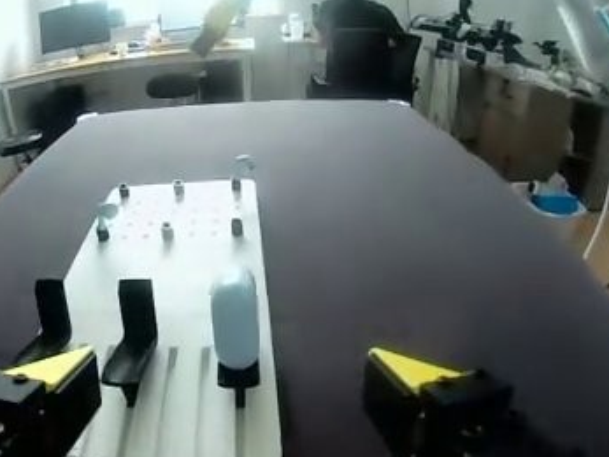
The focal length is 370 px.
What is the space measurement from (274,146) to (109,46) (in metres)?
2.510

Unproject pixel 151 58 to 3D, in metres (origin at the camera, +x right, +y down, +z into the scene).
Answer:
(-0.810, -0.947, 1.762)

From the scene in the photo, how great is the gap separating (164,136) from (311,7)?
2050 mm

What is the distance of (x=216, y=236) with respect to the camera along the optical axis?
30.4 centimetres

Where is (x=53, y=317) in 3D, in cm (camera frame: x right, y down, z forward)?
(-15.1, 5.7, 18.4)

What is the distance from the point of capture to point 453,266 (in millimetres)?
297

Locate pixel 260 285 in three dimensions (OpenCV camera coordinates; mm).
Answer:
(-30, 40, 259)

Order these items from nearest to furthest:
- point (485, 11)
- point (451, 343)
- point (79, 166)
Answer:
point (451, 343) < point (79, 166) < point (485, 11)

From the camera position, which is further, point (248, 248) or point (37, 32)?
point (37, 32)

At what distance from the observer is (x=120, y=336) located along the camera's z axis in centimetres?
20.5

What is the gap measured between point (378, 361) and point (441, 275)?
0.201 metres

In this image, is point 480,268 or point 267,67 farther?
point 267,67

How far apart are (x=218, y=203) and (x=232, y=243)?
7.1 cm

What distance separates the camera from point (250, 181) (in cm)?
39.3

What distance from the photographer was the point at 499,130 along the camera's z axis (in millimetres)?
1638

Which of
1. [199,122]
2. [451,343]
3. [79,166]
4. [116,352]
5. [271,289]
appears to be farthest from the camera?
[199,122]

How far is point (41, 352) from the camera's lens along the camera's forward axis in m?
0.163

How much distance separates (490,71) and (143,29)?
91.49 inches

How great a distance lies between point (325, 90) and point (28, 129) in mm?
2096

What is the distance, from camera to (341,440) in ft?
0.559

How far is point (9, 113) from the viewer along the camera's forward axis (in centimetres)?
176.4

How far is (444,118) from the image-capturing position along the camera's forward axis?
2.122 m
